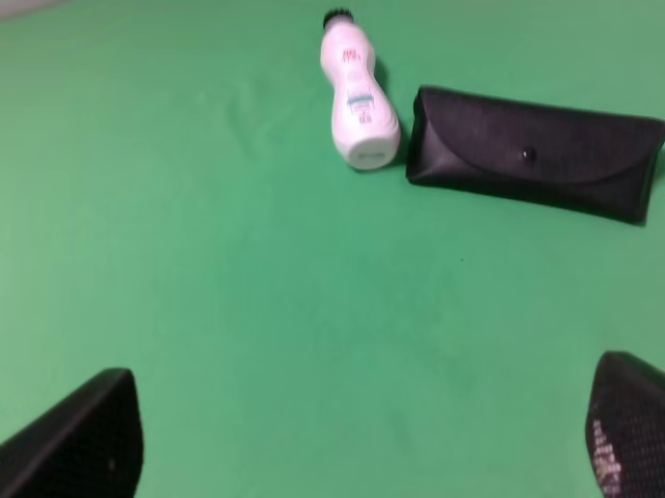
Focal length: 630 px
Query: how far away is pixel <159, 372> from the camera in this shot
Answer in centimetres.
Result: About 41.1 centimetres.
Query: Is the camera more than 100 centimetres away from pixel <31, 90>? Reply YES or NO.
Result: NO.
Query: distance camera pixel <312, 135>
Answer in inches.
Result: About 19.1 inches.
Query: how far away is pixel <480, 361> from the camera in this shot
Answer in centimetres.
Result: About 40.7 centimetres.
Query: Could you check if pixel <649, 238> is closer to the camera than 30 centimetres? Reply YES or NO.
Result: NO.
